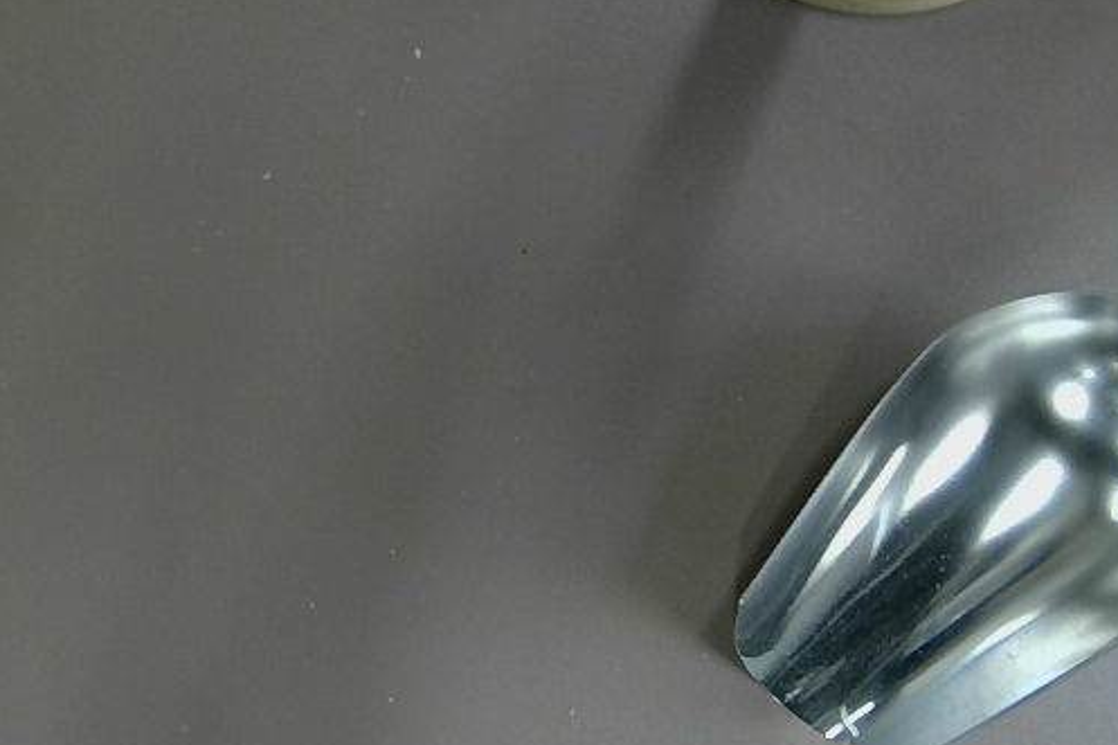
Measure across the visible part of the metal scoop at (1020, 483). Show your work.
Physical span: about 9.8 cm
Opposite edges: (936, 343), (1116, 642)
Span in pixels = sqrt((1116 - 936)^2 + (642 - 343)^2) = 349 px
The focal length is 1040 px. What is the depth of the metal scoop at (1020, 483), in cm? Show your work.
Distance from the camera = focal length * physical span / span in pixels = 1040 * 9.8 / 349 = 29.2 cm
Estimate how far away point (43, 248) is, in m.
0.304
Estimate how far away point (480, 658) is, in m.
0.313
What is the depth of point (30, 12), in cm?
30.2
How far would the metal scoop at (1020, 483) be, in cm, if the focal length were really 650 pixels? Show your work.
Distance from the camera = focal length * physical span / span in pixels = 650 * 9.8 / 349 = 18.3 cm
